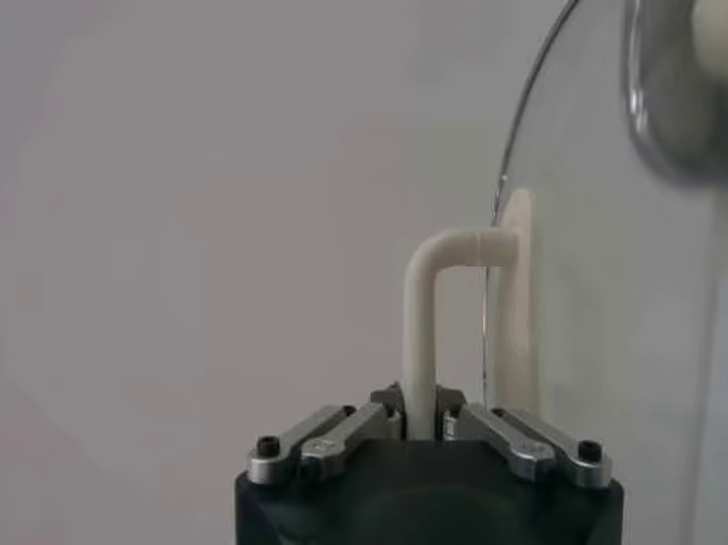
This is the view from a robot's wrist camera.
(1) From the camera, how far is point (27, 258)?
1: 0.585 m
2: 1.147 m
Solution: 1: 0.585 m
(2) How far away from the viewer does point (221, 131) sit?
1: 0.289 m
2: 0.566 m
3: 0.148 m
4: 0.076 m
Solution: 2: 0.566 m
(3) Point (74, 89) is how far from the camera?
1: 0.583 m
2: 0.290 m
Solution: 1: 0.583 m
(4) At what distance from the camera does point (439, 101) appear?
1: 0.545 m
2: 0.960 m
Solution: 1: 0.545 m
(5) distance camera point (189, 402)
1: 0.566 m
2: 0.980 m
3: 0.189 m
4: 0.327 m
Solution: 1: 0.566 m
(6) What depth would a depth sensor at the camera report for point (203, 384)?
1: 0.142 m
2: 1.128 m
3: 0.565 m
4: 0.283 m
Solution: 3: 0.565 m
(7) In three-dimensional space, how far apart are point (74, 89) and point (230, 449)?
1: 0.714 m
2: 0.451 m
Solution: 2: 0.451 m
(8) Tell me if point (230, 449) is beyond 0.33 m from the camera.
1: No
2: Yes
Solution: 2: Yes
